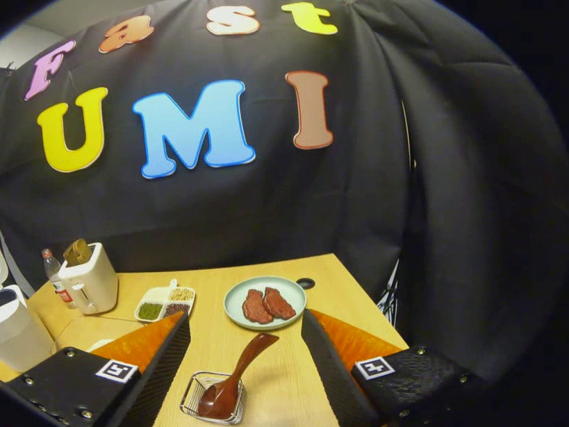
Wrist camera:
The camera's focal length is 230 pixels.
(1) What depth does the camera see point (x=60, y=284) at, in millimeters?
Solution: Point (x=60, y=284) sits about 352 mm away.
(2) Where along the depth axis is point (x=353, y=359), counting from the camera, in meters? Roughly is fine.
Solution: Estimated at 0.08 m.
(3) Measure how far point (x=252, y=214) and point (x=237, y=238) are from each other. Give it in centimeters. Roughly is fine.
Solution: I get 10 cm.
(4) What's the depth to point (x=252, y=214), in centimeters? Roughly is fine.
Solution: 70 cm.
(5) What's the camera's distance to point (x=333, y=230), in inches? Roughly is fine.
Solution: Close to 31 in.
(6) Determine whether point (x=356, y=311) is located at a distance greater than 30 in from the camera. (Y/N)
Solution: N
